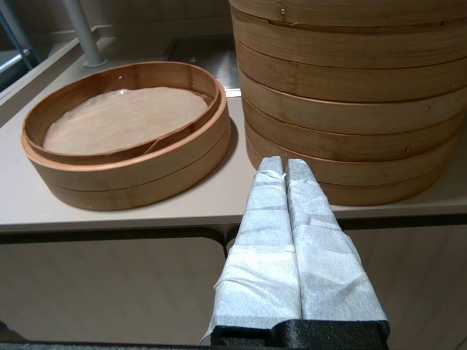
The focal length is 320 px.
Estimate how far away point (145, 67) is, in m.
0.54
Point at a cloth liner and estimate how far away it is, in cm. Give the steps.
Position in the image: (124, 119)
Opposite edges: (44, 137), (203, 99)
Size in pixels = sqrt((203 - 44)^2 + (137 - 99)^2) = 163 px
Physical size: about 23.5 cm
Distance = focal length * physical size / size in pixels = 320 * 23.5 / 163 = 46.1 cm
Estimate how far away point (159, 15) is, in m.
0.88
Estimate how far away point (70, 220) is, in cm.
37.8
